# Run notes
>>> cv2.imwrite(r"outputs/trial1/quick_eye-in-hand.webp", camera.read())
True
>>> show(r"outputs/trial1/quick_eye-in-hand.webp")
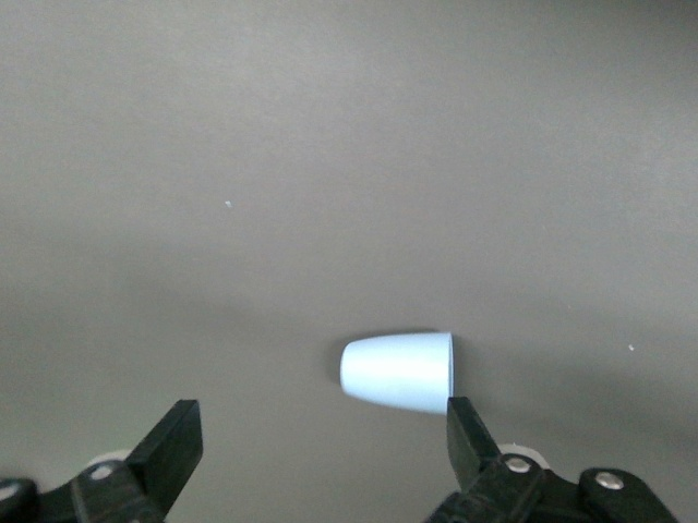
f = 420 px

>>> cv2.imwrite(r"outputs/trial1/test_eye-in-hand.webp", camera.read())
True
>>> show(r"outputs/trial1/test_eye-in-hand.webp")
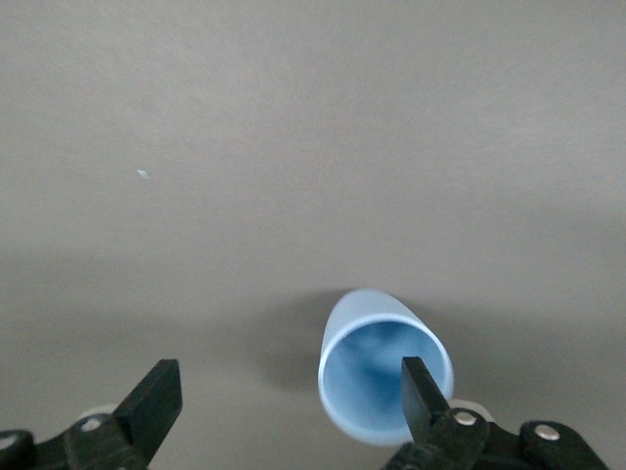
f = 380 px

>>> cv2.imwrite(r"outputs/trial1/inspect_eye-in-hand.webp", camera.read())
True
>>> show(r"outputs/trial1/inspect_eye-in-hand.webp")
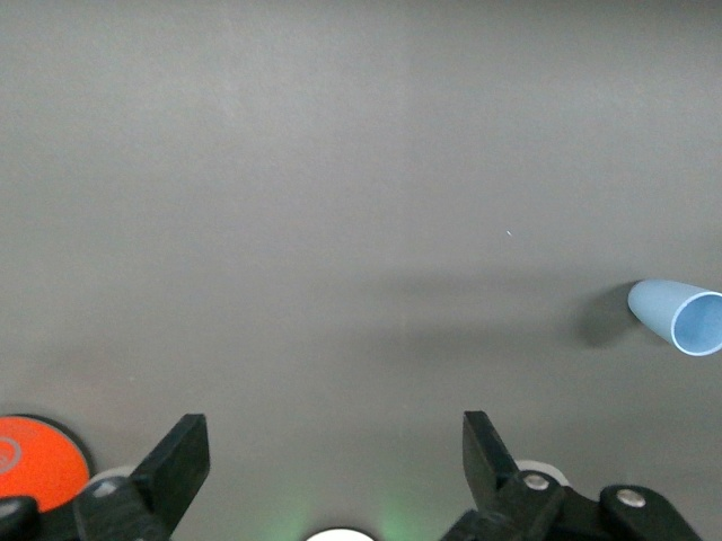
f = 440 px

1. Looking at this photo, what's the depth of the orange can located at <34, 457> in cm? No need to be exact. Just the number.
56
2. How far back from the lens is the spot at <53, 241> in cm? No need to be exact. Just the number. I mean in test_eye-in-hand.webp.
31
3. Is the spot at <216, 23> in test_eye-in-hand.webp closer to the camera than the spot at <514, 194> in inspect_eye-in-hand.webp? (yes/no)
yes
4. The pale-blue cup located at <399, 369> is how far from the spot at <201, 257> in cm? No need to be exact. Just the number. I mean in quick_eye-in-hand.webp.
26
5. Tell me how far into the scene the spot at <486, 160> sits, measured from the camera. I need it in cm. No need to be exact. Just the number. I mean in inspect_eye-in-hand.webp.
55
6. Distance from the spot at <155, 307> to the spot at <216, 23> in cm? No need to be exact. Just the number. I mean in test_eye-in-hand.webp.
23
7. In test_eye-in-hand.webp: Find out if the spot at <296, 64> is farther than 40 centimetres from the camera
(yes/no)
no
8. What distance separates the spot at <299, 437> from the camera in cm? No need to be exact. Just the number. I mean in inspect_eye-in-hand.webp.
63
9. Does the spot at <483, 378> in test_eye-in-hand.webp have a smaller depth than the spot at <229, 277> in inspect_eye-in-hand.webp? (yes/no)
yes
